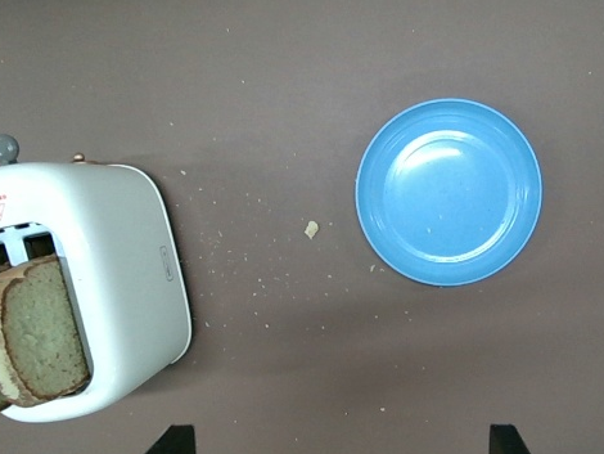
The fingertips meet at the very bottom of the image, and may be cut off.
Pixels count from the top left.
How much does the wrist need to advance for the fingertips to be even with the blue plate at x=450, y=183 in metres? Leave out the unit. -> 0.391
how much sideways and how much vertical for the gripper to target the toaster at x=95, y=215
(Unit: metres) Leave out the unit. Positive means right and down. -> (-0.231, -0.066)
Operator question: how far should I jog the arm left/right and up/down to center on the blue plate at x=450, y=183 in metres? Leave out the unit. Use signs: + is right and down. -> (+0.091, -0.098)
How far ahead, along the approach direction, is the toaster at x=95, y=215 from the gripper fingers in metres? Leave out the unit. -> 0.269
Where does the toast slice at x=25, y=318 sit, left or right, with respect to the gripper? -> left
How far ahead, along the approach direction, is the toast slice at x=25, y=318 from the gripper fingers in metres? Leave out the unit. -> 0.205
